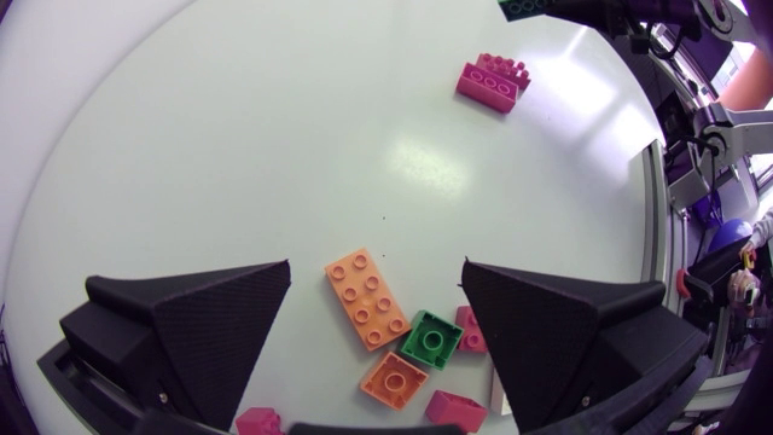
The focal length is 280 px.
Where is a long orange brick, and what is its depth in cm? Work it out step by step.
Pixel: (365, 297)
Edges: (345, 311), (388, 287)
Apparent size = √((388 − 345)² + (311 − 287)²) = 49 px
True size ≈ 3.1 cm
Depth = focal length × true size / apparent size = 280 × 3.1 / 49 = 17.7 cm
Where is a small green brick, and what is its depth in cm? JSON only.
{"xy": [431, 338], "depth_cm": 15.9}
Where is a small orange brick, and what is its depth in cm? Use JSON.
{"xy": [395, 381], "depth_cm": 14.6}
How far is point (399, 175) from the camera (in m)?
0.224
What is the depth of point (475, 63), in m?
0.293
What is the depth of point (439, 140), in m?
0.241
